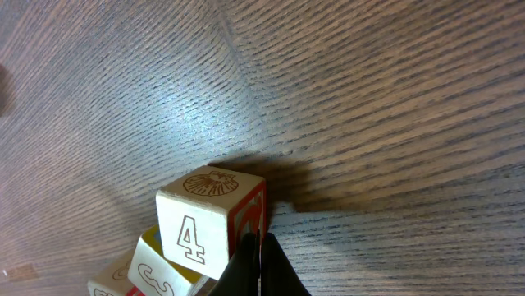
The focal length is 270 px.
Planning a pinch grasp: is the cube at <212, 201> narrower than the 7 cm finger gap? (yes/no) yes
